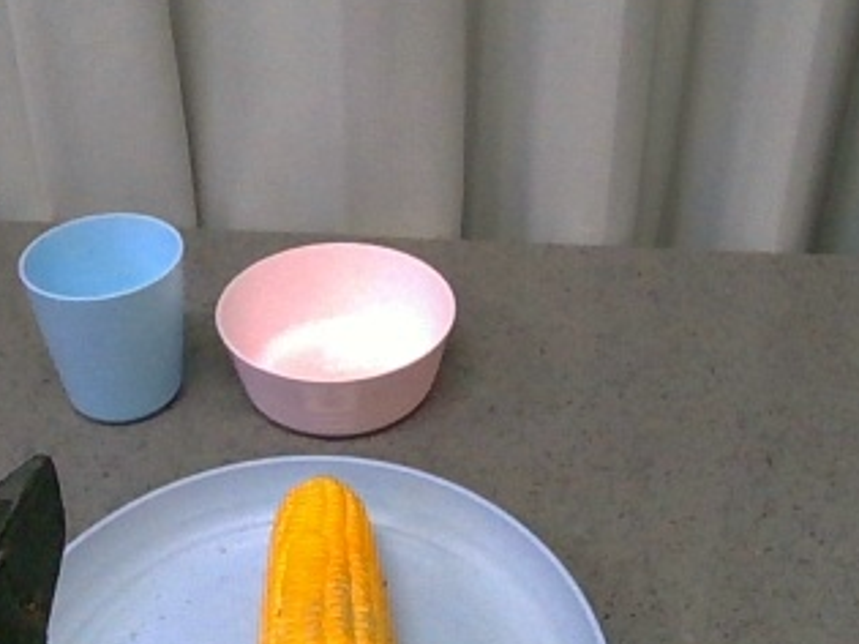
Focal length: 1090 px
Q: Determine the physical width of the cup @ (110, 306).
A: 6.7cm.
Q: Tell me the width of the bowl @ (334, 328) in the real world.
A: 11.4cm.
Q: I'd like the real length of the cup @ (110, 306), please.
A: 10.3cm.
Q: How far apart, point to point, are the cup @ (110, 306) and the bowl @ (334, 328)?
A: 14.5cm.
